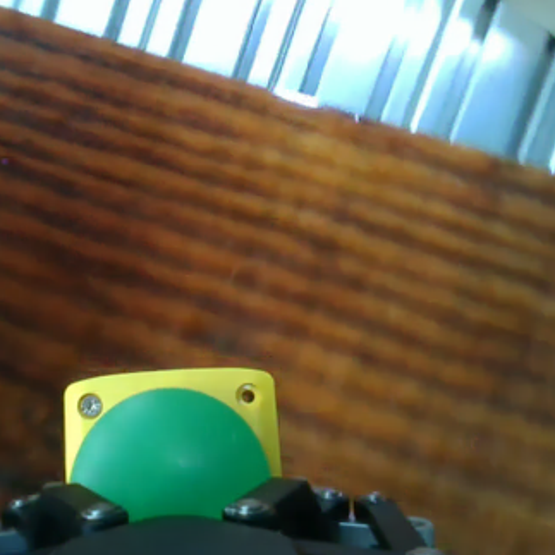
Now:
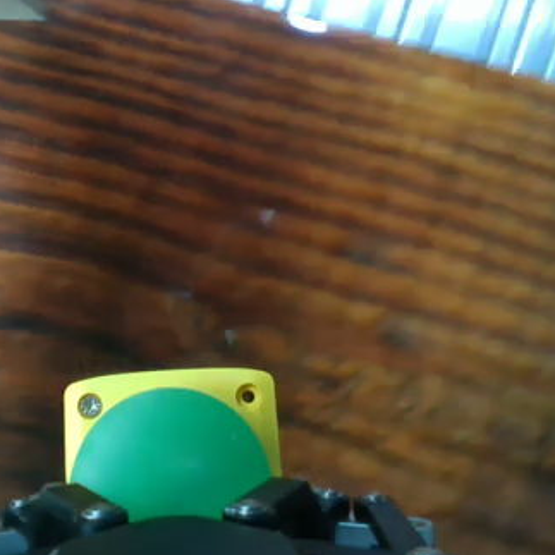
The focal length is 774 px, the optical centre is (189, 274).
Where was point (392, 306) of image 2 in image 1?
hidden
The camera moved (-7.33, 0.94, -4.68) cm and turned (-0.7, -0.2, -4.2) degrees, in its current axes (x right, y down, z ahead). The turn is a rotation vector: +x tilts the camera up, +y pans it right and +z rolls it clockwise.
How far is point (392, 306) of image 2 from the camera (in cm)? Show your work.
In image 1: hidden, so can't triangulate
Depth by eye ≈ 55.8 cm
